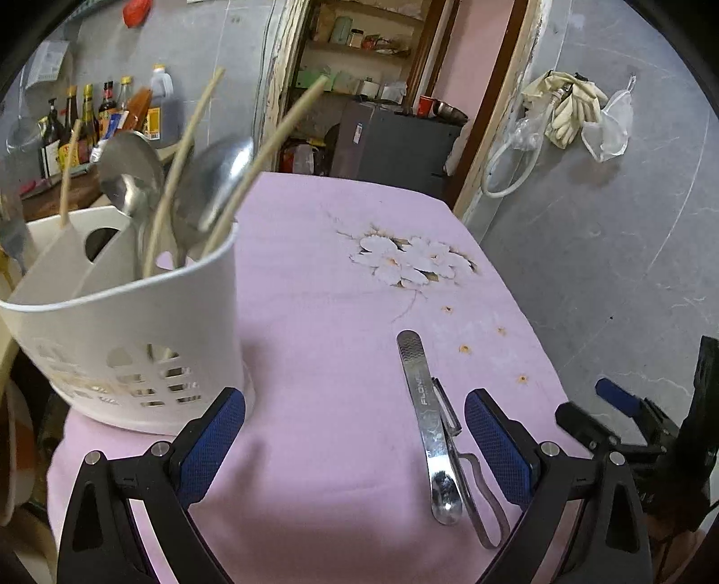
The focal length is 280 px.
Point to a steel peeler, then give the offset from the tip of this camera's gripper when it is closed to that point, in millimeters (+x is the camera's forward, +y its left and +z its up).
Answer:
(432, 427), offset (58, -57, -50)

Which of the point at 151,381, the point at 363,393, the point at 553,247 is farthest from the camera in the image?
the point at 553,247

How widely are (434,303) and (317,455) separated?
197mm

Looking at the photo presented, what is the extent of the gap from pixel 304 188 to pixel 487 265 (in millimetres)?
316

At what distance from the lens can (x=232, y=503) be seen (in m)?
0.123

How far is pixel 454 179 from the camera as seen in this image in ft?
3.127

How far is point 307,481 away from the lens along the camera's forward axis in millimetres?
145

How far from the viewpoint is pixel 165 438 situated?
5.36 inches

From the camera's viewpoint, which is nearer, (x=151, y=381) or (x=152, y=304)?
(x=152, y=304)

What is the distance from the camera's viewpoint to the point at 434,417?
0.194 meters

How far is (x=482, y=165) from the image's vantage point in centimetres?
79.5

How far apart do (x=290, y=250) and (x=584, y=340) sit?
750mm

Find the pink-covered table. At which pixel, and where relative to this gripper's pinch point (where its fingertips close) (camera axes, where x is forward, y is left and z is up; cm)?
[324,288], offset (14.0, 3.0, 5.9)

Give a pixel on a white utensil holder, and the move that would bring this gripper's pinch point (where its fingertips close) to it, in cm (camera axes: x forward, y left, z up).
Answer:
[130,333], offset (-5.4, 8.2, 2.8)

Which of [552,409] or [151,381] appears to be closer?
[151,381]

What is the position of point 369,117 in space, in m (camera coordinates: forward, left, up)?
(0.934, -0.060, 0.811)

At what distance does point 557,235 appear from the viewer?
2.101ft

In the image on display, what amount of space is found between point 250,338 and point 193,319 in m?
0.126

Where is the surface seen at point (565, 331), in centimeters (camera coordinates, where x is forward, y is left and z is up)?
(62.1, -60.0, -5.1)

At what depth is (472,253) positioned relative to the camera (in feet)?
1.319
